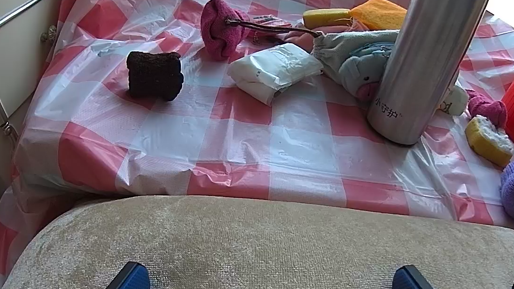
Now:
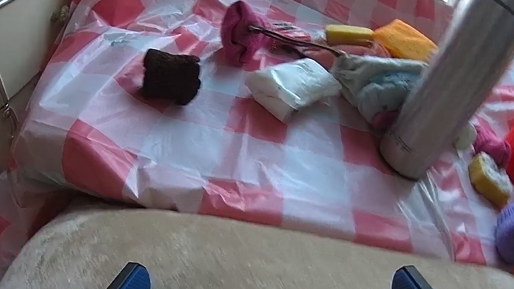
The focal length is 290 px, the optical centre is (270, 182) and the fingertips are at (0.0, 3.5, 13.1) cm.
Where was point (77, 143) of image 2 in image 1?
[71, 143]
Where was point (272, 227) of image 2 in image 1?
[260, 200]
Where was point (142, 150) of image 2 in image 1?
[132, 143]
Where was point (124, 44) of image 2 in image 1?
[110, 53]
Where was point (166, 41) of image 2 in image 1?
[150, 45]
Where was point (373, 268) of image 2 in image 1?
[367, 232]
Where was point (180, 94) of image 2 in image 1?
[164, 90]
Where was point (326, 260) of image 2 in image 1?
[317, 229]
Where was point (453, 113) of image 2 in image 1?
[433, 72]
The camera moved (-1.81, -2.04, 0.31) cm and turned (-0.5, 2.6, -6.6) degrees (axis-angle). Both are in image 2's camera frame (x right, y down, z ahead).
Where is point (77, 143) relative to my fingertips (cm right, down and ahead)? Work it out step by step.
In image 1: (71, 143)
Lens distortion: too large to triangulate
Estimated depth ≈ 16.4 cm
Right of the camera ≈ -13.1 cm
Down from the camera ≈ -2.6 cm
Offset = (right, down, depth) − fingertips = (-13.1, -2.6, 16.4) − (0.0, 3.5, 13.1) = (-13.1, -6.1, 3.3) cm
Between the fingers? no
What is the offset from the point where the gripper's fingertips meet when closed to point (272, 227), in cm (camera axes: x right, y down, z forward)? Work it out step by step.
In image 1: (260, 200)
Lens distortion: small
Corrected for the turn = (260, 200) rotated by (0.5, -2.6, 6.6) degrees = (245, 195)
Shift in y = 195 − 227 = -32 px
Pixels from centre = 195 − 182 = 13 px
Depth = (focal length × move down − pixels from centre × move ahead) ÷ shift = (290 × (-2.04) − 13 × 0.31) ÷ (-32) = (-591.6 − 4.03) ÷ (-32) = -595.63 ÷ (-32) = 18.6 cm
Right of the camera = (x − centre x) × depth ÷ focal length = (272 − 270) × 18.6 ÷ 290 = 0.1 cm
Down from the camera = (y − centre y) × depth ÷ focal length = (227 − 182) × 18.6 ÷ 290 = 2.9 cm
Offset = (right, down, depth) − fingertips = (0.1, 2.9, 18.6) − (0.0, 3.5, 13.1) = (0.1, -0.6, 5.5) cm
Between the fingers? no
